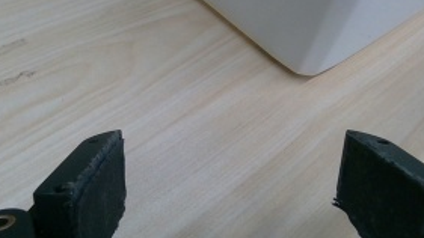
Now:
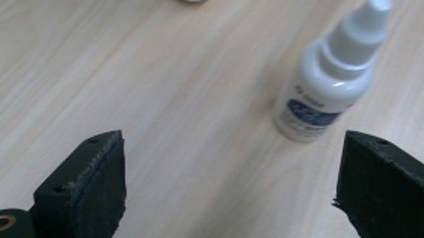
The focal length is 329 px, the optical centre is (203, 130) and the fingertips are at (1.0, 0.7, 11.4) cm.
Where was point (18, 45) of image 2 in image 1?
[113, 70]
